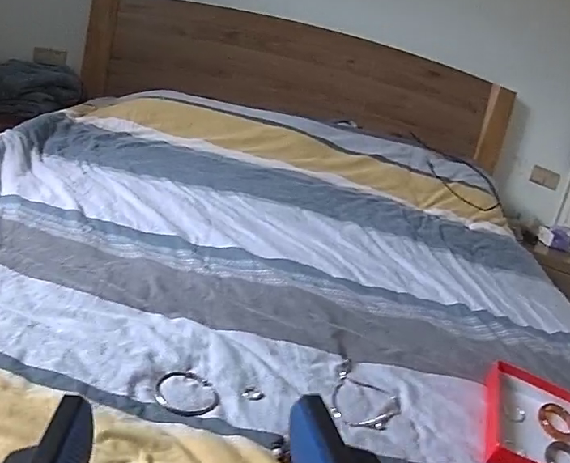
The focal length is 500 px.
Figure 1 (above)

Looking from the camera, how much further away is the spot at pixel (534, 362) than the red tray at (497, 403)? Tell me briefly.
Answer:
Around 20.8cm deeper.
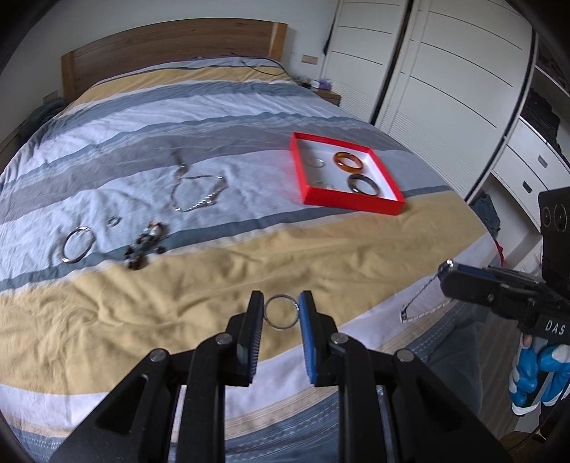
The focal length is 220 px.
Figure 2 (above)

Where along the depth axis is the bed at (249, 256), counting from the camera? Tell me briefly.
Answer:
Somewhere near 27.6cm.
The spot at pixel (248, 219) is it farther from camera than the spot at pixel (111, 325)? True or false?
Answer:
true
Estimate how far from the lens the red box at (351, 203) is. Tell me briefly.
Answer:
Around 36.2cm.
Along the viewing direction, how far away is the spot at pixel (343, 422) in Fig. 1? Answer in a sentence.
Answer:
It's about 55.4cm away.
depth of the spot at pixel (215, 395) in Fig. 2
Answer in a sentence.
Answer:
I'd say 4.9cm.
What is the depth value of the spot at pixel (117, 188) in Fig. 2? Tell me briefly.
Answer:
About 31.0cm from the camera.
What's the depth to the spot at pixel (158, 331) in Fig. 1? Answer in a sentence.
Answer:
The depth is 61.9cm.
